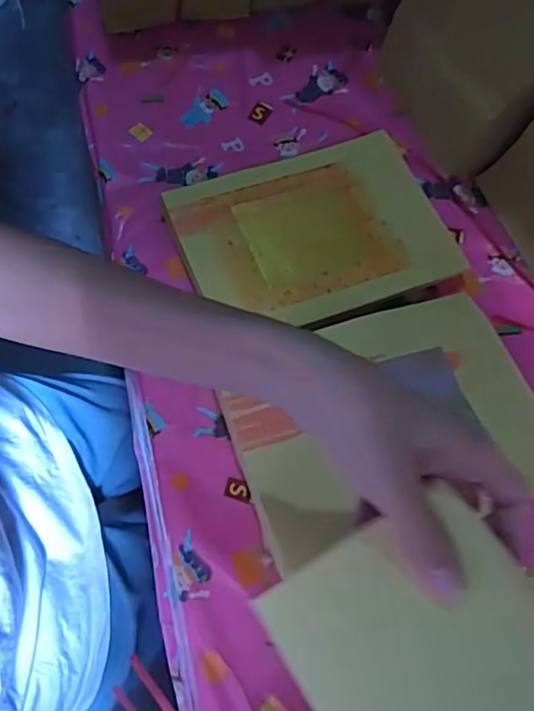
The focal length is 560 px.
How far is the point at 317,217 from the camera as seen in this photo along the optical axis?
513 millimetres

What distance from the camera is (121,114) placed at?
529 mm

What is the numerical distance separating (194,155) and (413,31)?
0.771 feet

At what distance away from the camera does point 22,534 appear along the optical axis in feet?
1.683

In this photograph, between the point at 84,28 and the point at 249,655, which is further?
the point at 84,28

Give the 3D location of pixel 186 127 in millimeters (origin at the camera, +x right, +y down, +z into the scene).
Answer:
(-89, -233, 542)

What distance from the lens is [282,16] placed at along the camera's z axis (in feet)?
2.004

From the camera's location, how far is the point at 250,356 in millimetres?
283

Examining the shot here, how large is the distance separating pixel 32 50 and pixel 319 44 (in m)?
1.288

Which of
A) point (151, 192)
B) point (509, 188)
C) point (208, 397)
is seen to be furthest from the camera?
point (509, 188)

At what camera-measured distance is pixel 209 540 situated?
1.403ft

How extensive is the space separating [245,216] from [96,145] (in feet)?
0.569

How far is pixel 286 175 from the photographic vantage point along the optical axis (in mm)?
524

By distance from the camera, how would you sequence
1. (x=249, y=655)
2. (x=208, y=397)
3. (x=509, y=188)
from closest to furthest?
1. (x=249, y=655)
2. (x=208, y=397)
3. (x=509, y=188)

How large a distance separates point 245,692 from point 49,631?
20.3 cm

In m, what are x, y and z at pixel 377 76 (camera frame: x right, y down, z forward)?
(0.101, -0.292, 0.594)

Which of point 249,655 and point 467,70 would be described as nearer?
point 249,655

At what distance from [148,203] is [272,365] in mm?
290

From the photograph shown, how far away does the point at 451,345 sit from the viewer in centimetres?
48.0

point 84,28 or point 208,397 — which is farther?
point 84,28

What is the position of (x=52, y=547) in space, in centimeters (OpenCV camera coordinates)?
(-22.2, 18.8, 54.4)

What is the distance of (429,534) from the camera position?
0.965 feet

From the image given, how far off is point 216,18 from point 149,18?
75 millimetres
